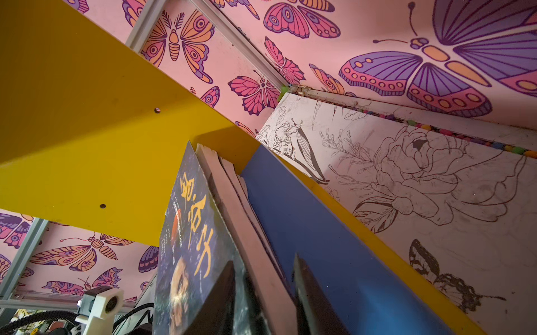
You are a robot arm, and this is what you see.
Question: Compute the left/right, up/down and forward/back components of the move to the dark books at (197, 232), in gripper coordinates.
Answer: 0.048 m left, 0.020 m down, 0.044 m forward

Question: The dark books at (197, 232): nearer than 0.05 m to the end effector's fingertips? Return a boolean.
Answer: False

